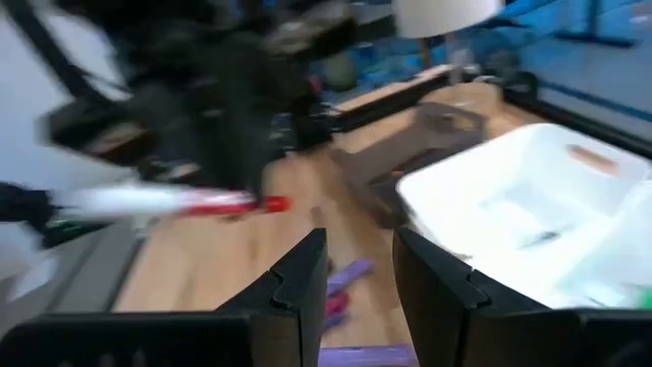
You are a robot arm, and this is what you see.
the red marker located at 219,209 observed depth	0.144 m
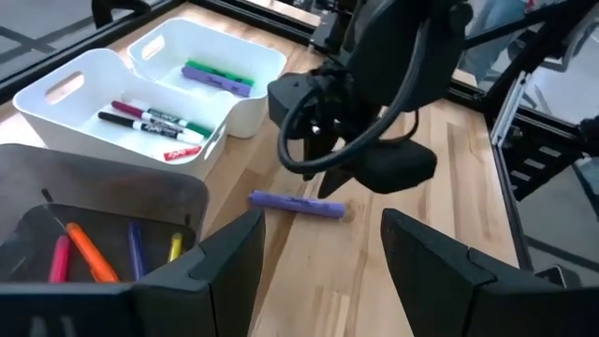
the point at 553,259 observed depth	1.638 m
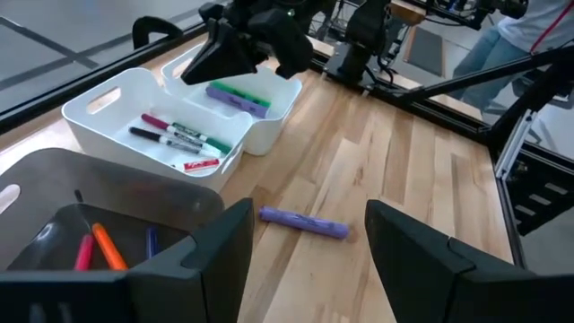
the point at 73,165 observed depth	0.301 m
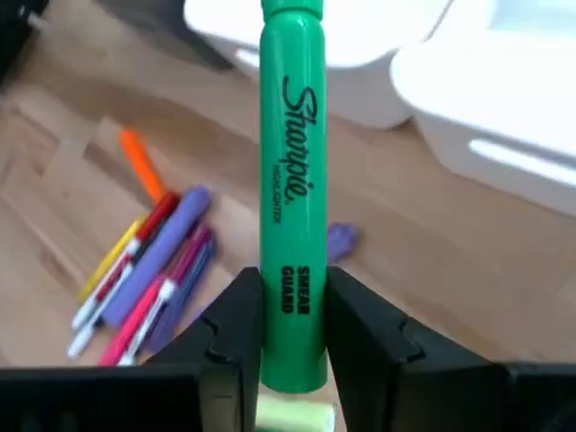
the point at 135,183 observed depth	0.318 m
